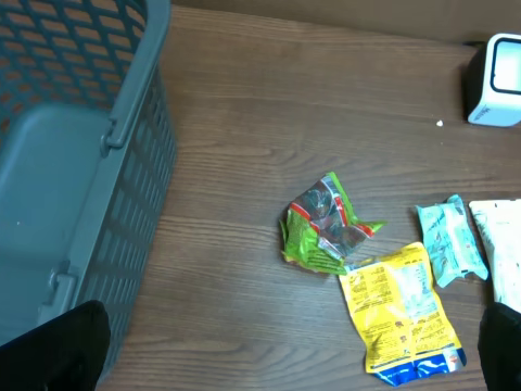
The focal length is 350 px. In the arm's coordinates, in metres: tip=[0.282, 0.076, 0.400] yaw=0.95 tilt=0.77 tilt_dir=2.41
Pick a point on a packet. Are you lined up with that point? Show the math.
Packet: at (407, 332)
Going straight down, the gripper lands at: (257, 310)
Gap right in the image ≈ 0.202 m
Gap up in the image ≈ -0.028 m
Image right, in the arm's axes = (cos(yaw), sin(yaw)) = (cos(0.95), sin(0.95)) = (0.582, 0.813)
Image up, in the arm's axes = (-sin(yaw), cos(yaw)) = (-0.813, 0.582)
Move = gap right × image right + gap up × image up = 0.202 × (0.582, 0.813) + (-0.028) × (-0.813, 0.582) = (0.140, 0.148) m
Goal = tip + move = (0.282, 0.076) + (0.140, 0.148) = (0.422, 0.224) m
Length of the move = √(0.140² + 0.148²) = 0.204 m
Lined up (within 0.02 m)? 0.204 ≥ 0.02, so no
